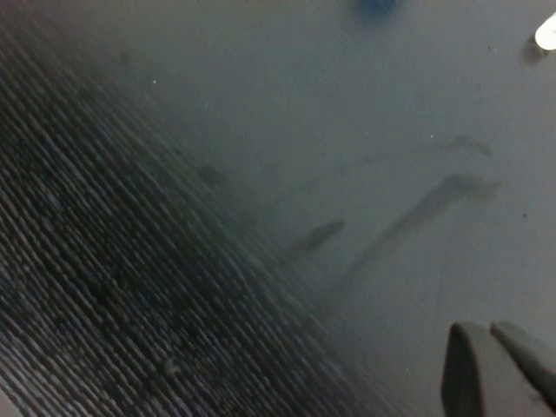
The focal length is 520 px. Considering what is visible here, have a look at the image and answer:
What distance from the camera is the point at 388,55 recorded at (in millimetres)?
335

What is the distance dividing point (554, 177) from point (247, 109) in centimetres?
20.2

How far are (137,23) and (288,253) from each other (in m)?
0.15

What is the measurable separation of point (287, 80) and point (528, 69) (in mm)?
174

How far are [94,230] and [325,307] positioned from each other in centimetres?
12.1

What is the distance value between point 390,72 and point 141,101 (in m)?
0.16

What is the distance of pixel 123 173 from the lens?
10.23 inches

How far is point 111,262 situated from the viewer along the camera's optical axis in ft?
0.80

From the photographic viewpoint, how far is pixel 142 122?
0.889ft

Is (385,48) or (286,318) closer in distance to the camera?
(286,318)

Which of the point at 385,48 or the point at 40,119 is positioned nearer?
the point at 40,119

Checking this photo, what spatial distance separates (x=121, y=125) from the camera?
0.27 m

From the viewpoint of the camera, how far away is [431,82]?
1.107ft

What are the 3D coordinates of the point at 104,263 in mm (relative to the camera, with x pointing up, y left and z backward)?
(-23, 77, -243)

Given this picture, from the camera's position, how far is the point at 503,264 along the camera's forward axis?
30.9cm

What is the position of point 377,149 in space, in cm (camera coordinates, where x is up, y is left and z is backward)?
(3.9, -6.3, -31.1)

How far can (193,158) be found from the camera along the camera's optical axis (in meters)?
0.27

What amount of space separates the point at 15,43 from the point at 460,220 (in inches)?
10.25

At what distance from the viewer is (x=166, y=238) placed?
0.26 metres

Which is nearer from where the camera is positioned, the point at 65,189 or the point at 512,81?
the point at 65,189

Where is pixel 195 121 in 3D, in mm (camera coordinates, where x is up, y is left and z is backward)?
(51, 41, -287)
